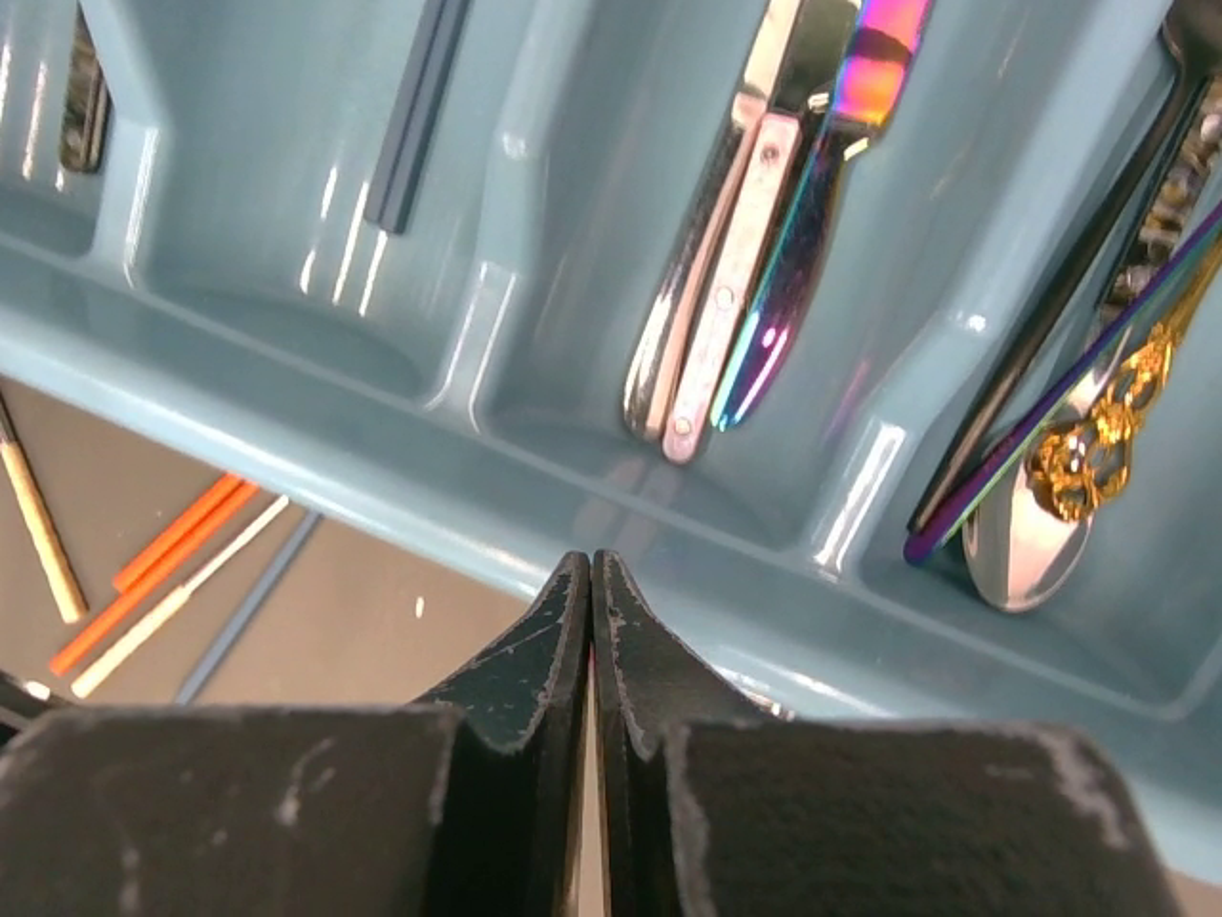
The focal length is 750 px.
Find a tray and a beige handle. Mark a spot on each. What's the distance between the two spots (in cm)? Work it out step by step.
Tray: at (417, 383), depth ≈ 24.4 cm
Beige handle: at (69, 602), depth ≈ 32.6 cm
Offset across the image ≈ 19.6 cm
Depth offset = 32.6 − 24.4 = 8.2 cm
Total distance = √(offset across the image² + depth offset²) = √(19.6² + 8.2²) = 21.2 cm
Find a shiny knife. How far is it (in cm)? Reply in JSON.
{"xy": [884, 42], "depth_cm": 22.2}
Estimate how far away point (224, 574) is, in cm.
31.4
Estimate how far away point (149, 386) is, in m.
0.197
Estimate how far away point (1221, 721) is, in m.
0.203
